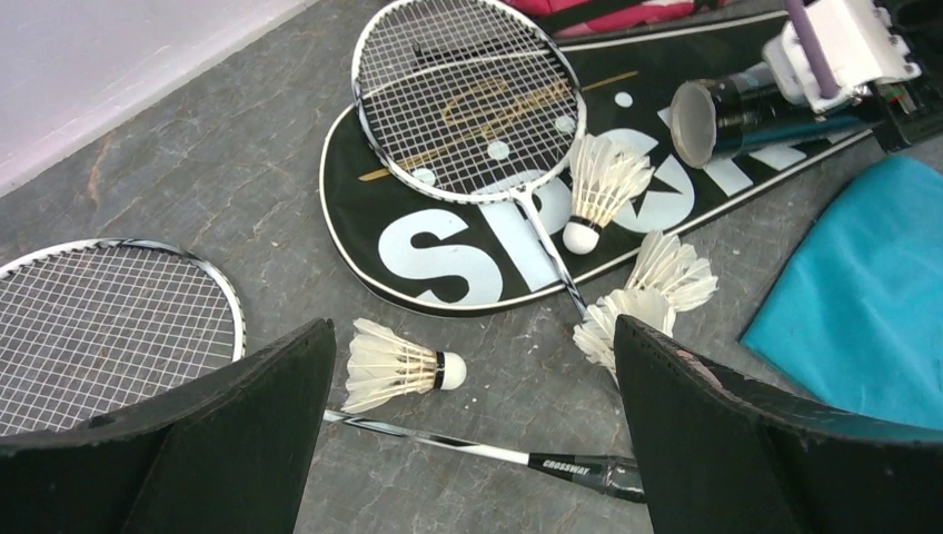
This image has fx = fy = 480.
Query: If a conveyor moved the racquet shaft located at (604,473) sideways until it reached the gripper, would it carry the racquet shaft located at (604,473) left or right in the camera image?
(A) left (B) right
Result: A
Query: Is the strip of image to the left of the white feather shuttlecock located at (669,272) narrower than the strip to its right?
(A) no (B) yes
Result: A
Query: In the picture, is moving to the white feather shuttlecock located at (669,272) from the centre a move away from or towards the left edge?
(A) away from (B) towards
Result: A
